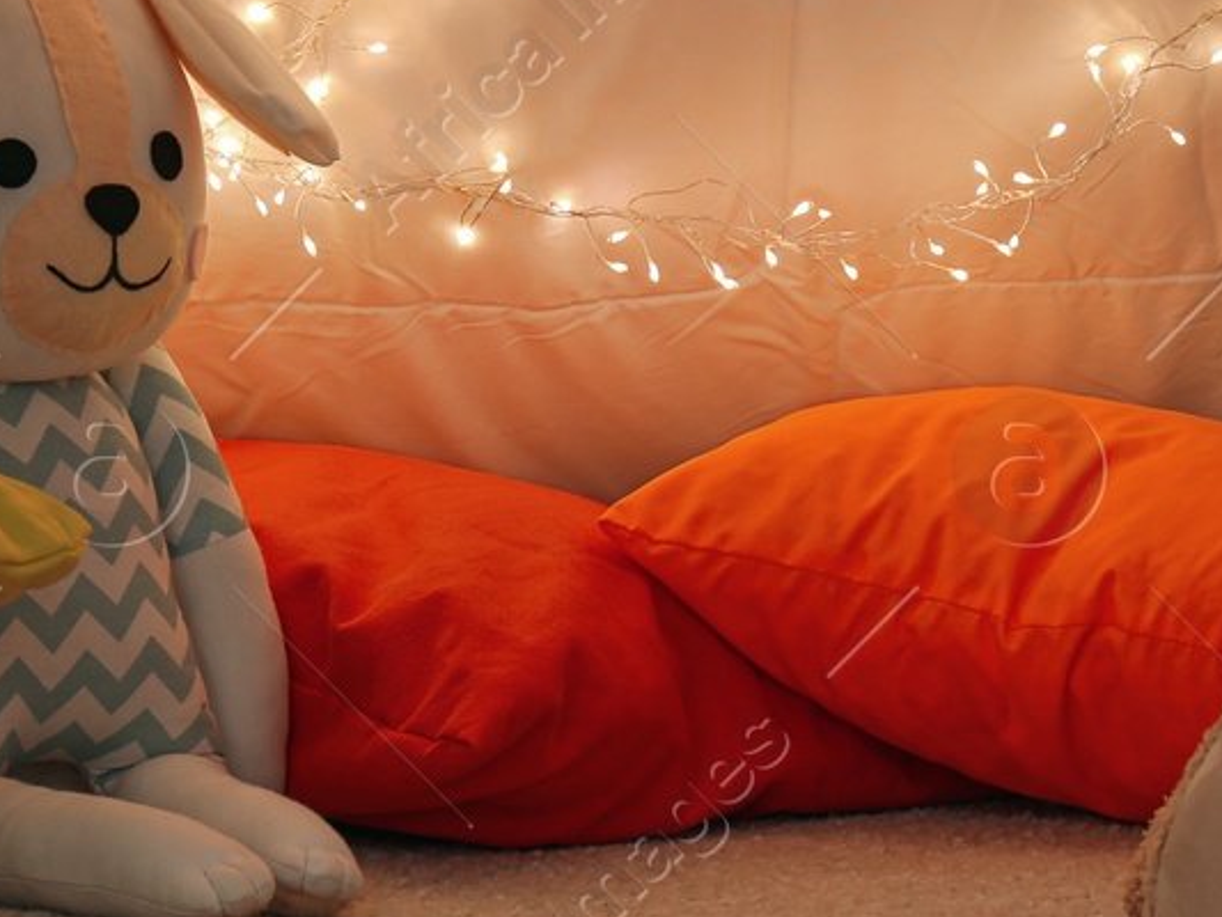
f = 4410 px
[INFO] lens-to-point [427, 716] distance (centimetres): 172
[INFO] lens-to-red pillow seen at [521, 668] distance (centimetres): 173
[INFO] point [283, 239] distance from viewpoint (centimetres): 196
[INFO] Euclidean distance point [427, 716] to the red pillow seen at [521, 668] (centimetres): 4
